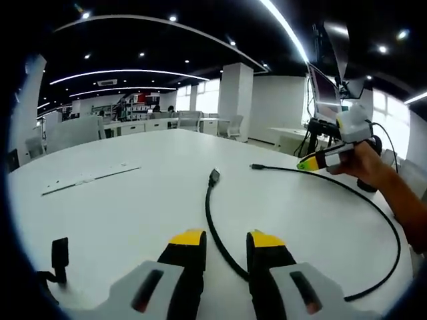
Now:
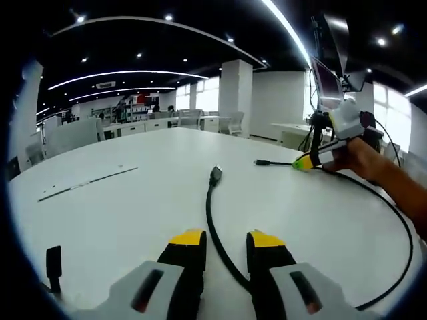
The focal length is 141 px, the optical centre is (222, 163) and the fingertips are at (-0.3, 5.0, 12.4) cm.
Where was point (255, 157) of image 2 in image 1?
[253, 160]
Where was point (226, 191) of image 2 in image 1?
[225, 192]
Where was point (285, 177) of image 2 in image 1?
[282, 181]
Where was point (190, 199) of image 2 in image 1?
[191, 199]
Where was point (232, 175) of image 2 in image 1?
[231, 177]
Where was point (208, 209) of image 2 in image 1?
[207, 209]
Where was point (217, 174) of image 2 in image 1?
[216, 176]
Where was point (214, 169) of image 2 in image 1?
[213, 172]
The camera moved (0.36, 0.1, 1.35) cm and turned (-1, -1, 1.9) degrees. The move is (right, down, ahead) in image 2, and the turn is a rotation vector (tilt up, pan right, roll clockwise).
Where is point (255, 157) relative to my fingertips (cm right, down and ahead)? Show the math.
In image 1: (253, 160)
Lens distortion: small
With the camera's turn undone = (253, 160) rotated by (1, 1, -1.9) degrees = (255, 156)
Parallax in y = 156 - 157 = -1 px, too small to triangulate
Depth by eye ≈ 35.6 cm
Right of the camera ≈ 8.5 cm
Down from the camera ≈ -1.8 cm
From the fingertips = (right, down, depth) - fingertips = (8.5, -1.8, 35.6) - (-0.3, 5.0, 12.4) = (8.8, -6.8, 23.2) cm
Between the fingers? no
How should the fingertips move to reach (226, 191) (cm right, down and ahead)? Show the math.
In image 1: (225, 192)
Lens distortion: small
With the camera's turn undone = (225, 192) rotated by (1, 1, -1.9) degrees = (228, 189)
Parallax in x = 228 - 226 = 2 px, too small to triangulate
Depth by eye ≈ 20.3 cm
Right of the camera = (x - centre x) · depth / focal length = (226 - 222) · 20.3 / 141 = 0.6 cm
Down from the camera = (y - centre y) · depth / focal length = (191 - 163) · 20.3 / 141 = 4.0 cm
From the fingertips = (right, down, depth) - fingertips = (0.6, 4.0, 20.3) - (-0.3, 5.0, 12.4) = (0.9, -1.0, 7.9) cm
Between the fingers? no
